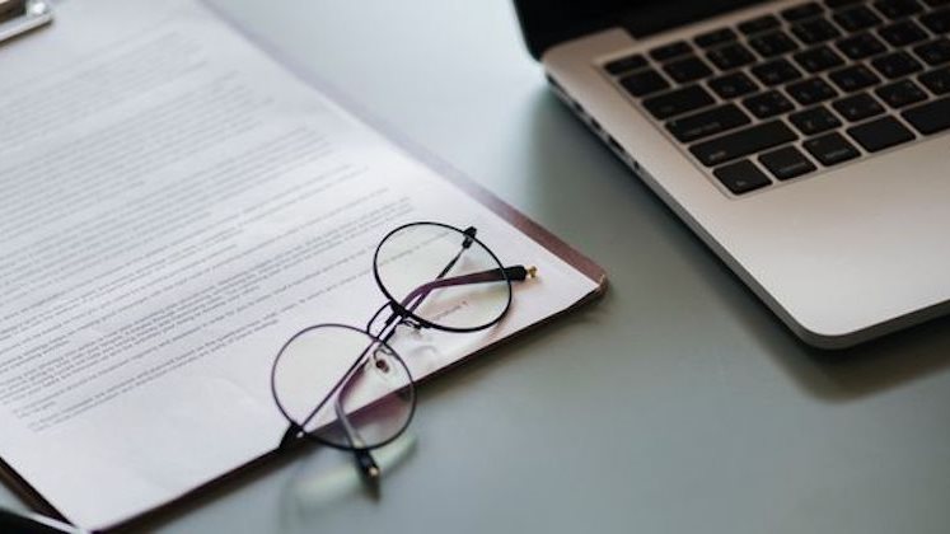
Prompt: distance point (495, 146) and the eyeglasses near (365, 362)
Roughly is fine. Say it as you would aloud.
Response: Fifteen centimetres.

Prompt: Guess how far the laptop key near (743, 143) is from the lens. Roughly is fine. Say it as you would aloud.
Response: Seventy-two centimetres.

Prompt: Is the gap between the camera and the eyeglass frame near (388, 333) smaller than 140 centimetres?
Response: Yes.

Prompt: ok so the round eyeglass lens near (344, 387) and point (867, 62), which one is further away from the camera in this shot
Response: Point (867, 62).

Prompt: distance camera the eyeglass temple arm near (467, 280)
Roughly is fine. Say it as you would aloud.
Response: Sixty-eight centimetres.

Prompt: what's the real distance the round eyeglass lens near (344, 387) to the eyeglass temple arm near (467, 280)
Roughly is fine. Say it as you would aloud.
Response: Seven centimetres.

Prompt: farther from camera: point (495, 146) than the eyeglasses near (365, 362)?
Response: Yes.

